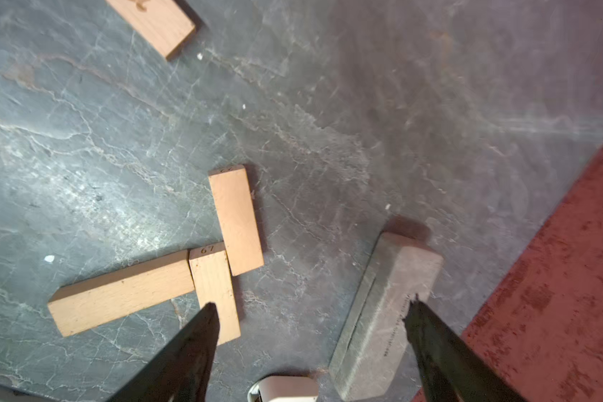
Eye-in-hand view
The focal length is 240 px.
Let me know the depth of the block located at (87, 304).
(A) 474 mm (B) 147 mm (C) 82 mm (D) 264 mm
Answer: (B)
how wide the block located at (87, 304) is?
(A) 27 mm (B) 11 mm (C) 7 mm (D) 17 mm
Answer: (A)
